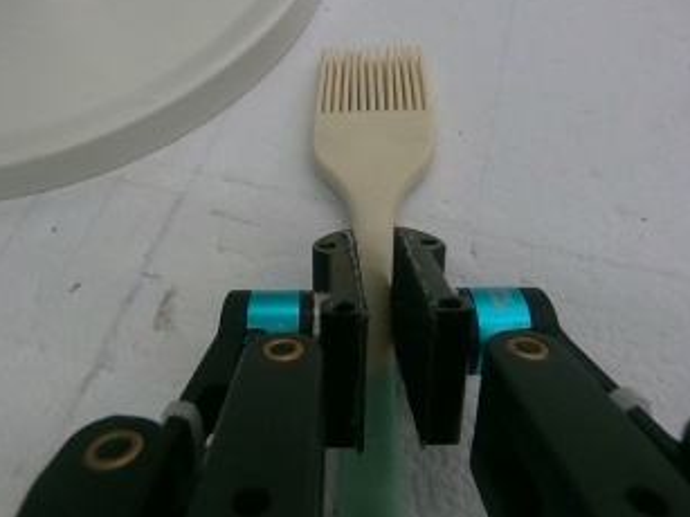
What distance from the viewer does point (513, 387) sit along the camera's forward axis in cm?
6.2

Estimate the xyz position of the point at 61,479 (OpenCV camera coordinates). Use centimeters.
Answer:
(-2.9, 2.3, 4.9)

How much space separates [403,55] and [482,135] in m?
0.037

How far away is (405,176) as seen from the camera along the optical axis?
0.118m

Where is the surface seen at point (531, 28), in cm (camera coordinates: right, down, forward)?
(5.8, -7.2, 15.3)

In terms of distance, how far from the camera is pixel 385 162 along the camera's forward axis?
0.117 metres

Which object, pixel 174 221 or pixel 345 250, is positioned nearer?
pixel 345 250

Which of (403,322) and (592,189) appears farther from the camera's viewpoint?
(592,189)

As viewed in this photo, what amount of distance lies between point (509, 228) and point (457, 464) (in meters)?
0.055

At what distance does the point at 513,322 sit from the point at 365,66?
99mm

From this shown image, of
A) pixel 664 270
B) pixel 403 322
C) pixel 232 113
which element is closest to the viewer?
pixel 403 322

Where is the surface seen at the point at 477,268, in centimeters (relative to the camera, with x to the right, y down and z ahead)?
(3.1, 0.2, 11.5)

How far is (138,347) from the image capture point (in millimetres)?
109

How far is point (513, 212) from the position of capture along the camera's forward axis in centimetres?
12.1

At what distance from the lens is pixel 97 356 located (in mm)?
108

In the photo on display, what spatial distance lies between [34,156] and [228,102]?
0.053 m

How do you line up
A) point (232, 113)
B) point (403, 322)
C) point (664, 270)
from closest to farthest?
point (403, 322), point (664, 270), point (232, 113)

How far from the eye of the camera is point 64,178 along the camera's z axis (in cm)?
12.9

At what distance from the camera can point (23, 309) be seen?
0.114 meters

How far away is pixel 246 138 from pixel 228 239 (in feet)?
0.108

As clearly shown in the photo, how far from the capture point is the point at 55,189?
13.0cm

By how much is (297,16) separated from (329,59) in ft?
0.060

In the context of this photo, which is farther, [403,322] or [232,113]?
[232,113]
